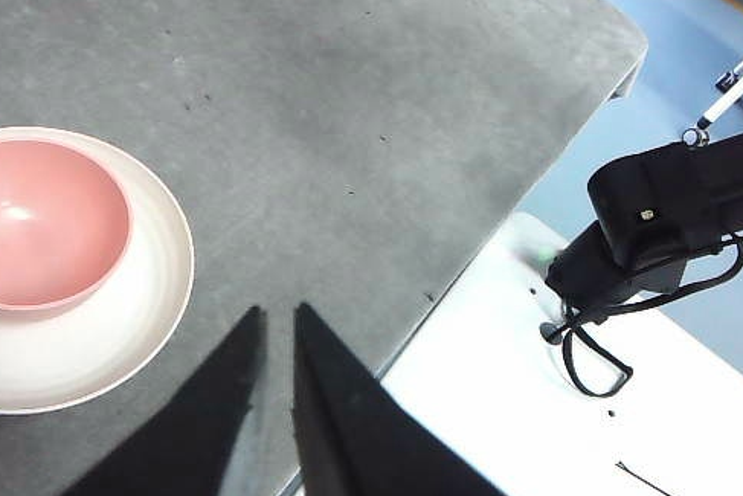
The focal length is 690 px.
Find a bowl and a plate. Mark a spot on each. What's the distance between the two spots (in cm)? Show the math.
Bowl: at (22, 223), depth ≈ 46.9 cm
Plate: at (12, 357), depth ≈ 41.1 cm
Difference in the image plane ≈ 7.6 cm
Depth difference = 46.9 − 41.1 = 5.8 cm
Straight-line distance = √(difference in the image plane² + depth difference²) = √(7.6² + 5.8²) = 9.6 cm
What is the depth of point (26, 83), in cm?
55.2
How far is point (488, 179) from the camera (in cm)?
65.2
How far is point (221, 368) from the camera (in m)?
0.098
